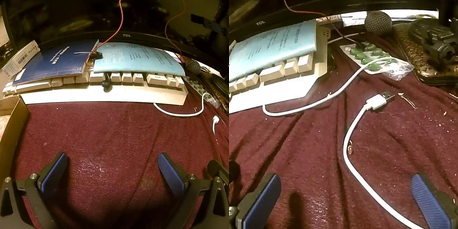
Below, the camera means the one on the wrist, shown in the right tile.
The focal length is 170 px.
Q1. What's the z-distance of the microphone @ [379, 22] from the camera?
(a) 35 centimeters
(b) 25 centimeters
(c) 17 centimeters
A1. (b) 25 centimeters

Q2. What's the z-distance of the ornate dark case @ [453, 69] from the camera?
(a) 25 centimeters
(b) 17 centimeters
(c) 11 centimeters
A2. (b) 17 centimeters

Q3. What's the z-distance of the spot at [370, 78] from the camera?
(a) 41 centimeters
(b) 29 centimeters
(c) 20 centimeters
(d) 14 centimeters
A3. (c) 20 centimeters

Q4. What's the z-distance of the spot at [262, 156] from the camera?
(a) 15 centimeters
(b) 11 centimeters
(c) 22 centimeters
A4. (a) 15 centimeters

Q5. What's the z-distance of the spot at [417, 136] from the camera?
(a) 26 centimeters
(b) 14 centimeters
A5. (b) 14 centimeters

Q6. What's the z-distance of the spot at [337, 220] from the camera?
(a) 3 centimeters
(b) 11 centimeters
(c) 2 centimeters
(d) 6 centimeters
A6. (b) 11 centimeters

